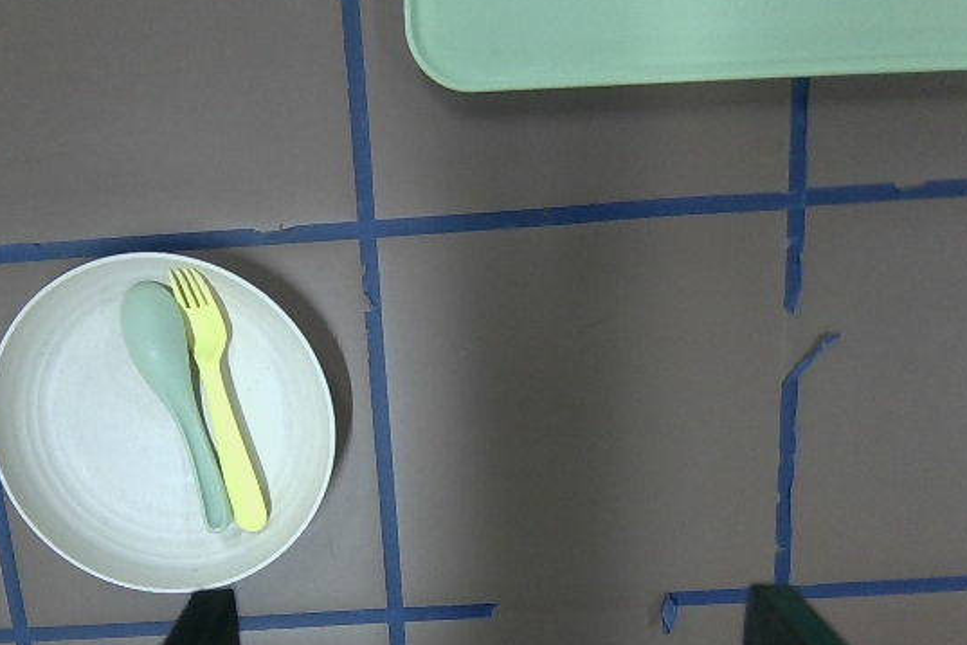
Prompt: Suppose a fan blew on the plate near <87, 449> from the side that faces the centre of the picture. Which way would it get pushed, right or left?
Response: left

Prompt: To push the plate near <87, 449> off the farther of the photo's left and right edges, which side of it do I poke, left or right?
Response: left

